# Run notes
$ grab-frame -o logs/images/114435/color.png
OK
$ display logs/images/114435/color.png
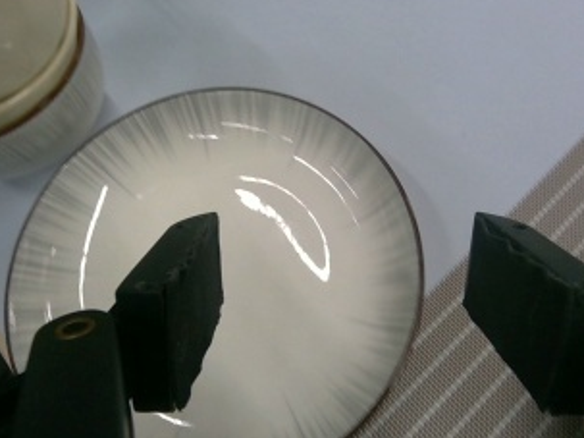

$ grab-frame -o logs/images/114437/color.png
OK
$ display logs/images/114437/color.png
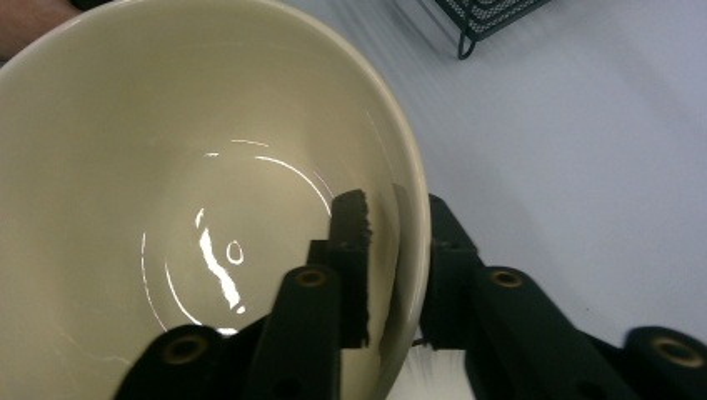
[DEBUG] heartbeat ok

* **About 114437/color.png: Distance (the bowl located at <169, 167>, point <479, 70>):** 19 cm.
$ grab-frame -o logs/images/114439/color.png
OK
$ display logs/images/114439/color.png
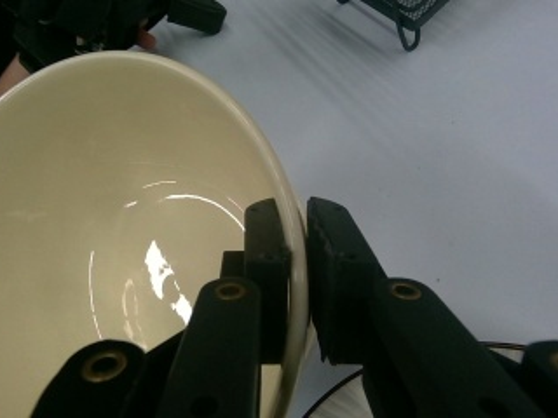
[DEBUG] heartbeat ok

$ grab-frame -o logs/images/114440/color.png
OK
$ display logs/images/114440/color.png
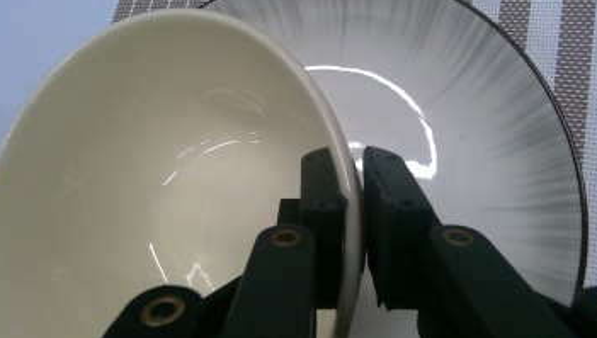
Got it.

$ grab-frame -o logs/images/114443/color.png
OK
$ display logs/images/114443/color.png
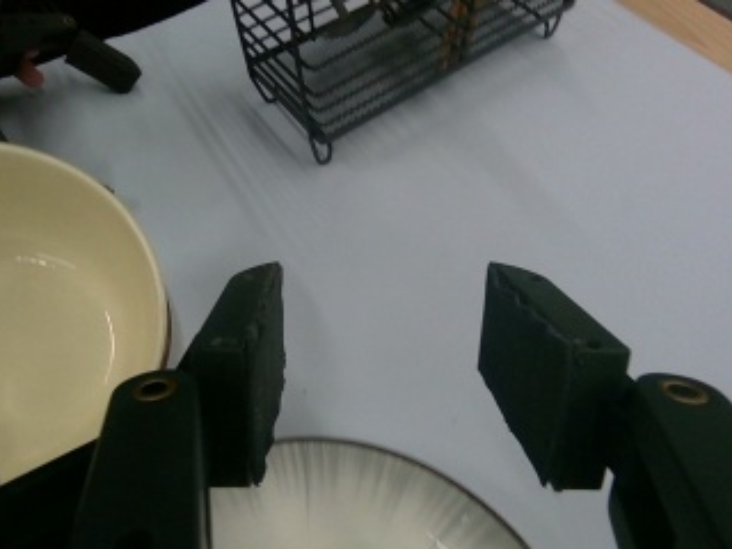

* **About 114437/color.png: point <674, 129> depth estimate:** 21 cm.
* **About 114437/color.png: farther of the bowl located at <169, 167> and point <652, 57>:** Point <652, 57>.
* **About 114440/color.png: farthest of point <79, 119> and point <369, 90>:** Point <369, 90>.
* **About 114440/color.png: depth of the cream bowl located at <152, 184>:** 15 cm.
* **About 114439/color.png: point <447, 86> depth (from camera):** 21 cm.
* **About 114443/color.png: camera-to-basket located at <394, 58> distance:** 33 cm.
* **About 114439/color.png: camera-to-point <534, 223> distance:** 18 cm.
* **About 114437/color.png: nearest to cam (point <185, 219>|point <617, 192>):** Point <185, 219>.
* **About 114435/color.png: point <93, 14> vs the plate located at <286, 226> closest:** The plate located at <286, 226>.
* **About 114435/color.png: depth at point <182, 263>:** 8 cm.
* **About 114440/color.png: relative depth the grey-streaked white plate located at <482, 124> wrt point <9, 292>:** 3 cm.
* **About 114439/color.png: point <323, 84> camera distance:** 24 cm.
